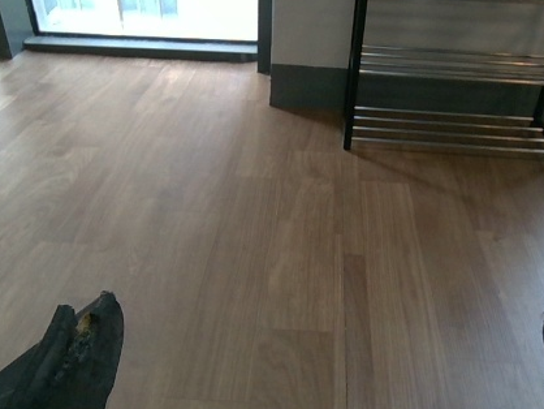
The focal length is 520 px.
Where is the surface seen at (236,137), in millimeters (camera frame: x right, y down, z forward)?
(-84, -159, 1238)

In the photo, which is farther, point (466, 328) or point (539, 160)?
point (539, 160)

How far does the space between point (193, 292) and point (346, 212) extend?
335mm

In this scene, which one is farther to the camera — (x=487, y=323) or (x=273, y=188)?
(x=273, y=188)

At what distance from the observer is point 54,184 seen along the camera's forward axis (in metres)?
1.067

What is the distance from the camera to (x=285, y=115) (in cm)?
133.5

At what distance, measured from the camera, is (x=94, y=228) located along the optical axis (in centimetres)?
94.1

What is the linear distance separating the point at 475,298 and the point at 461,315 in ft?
0.155

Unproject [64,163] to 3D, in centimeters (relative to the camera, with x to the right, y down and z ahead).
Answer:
(-45.0, -8.9, 113.2)

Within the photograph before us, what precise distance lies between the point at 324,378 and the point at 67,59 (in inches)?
56.93

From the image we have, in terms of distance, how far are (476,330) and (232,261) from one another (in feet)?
1.278

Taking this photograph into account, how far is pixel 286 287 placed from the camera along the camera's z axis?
81.0 centimetres

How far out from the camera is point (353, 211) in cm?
97.9

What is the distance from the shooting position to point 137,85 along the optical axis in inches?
59.24

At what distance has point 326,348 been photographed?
2.325ft

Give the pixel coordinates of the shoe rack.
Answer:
[465,26]

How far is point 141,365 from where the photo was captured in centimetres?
69.2

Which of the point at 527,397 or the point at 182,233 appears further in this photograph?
the point at 182,233
